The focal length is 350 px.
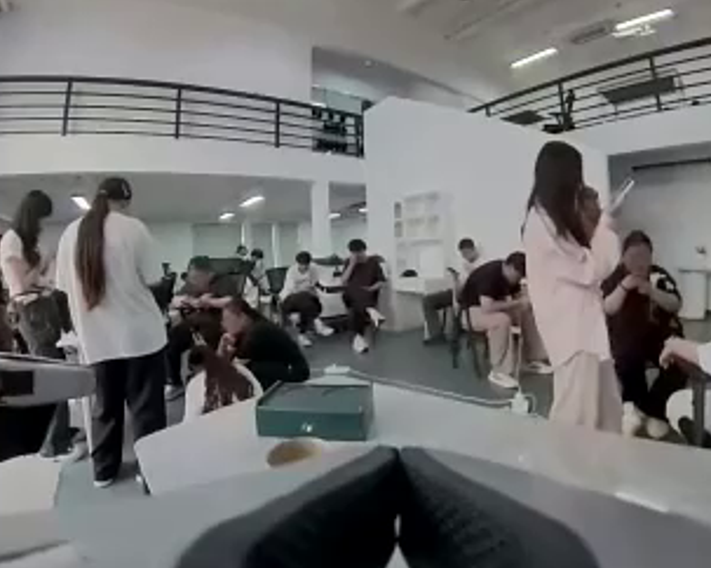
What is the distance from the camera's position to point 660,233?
4.205 meters

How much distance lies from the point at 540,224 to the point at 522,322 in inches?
75.70

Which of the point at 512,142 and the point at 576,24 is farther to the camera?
the point at 576,24

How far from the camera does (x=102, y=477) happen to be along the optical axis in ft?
5.455

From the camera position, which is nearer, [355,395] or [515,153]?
[355,395]

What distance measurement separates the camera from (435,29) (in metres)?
6.722

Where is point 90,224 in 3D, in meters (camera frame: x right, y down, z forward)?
(-1.350, -0.291, 1.595)

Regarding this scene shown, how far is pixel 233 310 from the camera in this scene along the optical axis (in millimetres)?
2424

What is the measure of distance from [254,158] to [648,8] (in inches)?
314.32

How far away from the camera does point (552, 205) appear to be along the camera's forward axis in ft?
3.849

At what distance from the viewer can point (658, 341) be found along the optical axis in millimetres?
1604

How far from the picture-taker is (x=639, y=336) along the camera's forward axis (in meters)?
1.656

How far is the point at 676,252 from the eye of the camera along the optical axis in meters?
4.027

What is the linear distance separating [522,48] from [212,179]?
748.6cm

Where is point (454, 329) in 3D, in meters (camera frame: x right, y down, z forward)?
(1.030, 0.488, 3.610)

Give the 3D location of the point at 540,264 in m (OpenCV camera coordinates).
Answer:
(0.709, -0.075, 1.243)

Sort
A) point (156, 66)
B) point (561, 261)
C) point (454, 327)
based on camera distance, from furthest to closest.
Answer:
point (156, 66) > point (454, 327) > point (561, 261)

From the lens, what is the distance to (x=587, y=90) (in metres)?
4.645

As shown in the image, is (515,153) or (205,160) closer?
(515,153)

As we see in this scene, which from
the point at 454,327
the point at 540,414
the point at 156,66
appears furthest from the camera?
the point at 156,66

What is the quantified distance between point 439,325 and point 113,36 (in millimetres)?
6229

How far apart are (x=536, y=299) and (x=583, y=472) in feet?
3.030

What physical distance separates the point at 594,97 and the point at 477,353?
15.481ft
